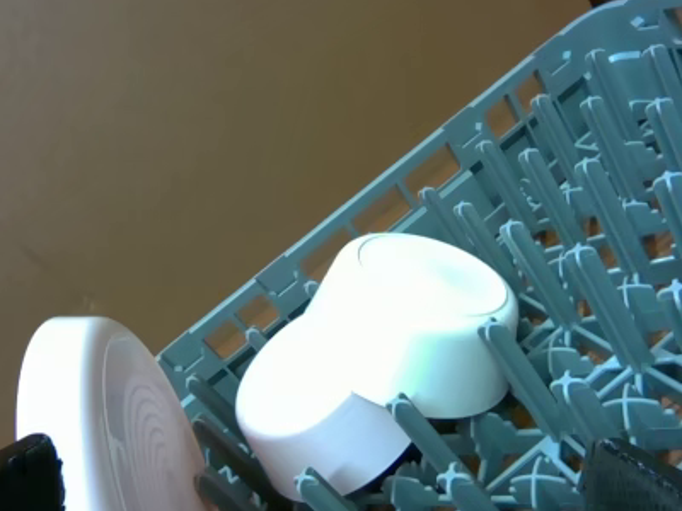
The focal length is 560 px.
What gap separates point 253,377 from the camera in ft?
1.07

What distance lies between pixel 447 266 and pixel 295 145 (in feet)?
1.13

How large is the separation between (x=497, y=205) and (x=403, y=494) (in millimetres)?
264

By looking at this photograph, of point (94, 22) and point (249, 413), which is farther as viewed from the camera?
point (94, 22)

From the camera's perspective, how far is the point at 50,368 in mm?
209

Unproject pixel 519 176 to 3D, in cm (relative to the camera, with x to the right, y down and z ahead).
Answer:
(15.0, -6.7, 47.3)

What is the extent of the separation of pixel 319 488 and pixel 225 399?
0.22m

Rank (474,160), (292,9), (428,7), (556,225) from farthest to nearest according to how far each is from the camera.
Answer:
1. (428,7)
2. (292,9)
3. (474,160)
4. (556,225)

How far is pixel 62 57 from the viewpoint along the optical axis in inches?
20.38

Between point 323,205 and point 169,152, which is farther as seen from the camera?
point 323,205

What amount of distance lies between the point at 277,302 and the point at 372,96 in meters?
0.29

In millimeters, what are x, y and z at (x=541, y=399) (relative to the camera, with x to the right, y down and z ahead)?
(94, 68, 262)

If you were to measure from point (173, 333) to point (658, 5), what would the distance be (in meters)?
0.54

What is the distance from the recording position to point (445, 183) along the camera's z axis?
454mm

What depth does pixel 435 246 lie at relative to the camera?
0.32 metres

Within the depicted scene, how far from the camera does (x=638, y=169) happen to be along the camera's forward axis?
1.260 ft

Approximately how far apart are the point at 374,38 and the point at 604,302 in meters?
0.43

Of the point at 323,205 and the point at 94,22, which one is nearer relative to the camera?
the point at 94,22

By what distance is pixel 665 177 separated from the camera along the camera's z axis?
0.813 ft

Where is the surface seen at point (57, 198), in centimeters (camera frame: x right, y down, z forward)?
(-28.8, -5.8, 55.0)

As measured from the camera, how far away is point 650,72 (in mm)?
432

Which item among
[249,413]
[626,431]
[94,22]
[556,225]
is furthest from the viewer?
[94,22]

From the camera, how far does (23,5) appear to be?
19.59 inches
